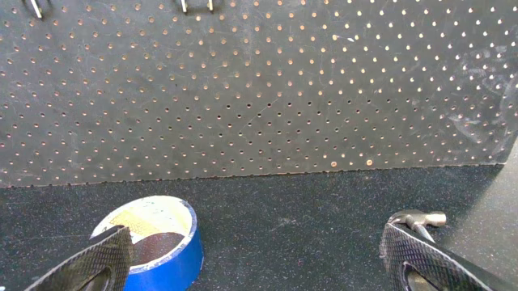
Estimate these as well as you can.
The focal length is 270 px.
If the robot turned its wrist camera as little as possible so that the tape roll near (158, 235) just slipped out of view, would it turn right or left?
right
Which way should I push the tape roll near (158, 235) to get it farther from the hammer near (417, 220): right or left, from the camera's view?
left
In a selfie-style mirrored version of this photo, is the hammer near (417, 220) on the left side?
yes
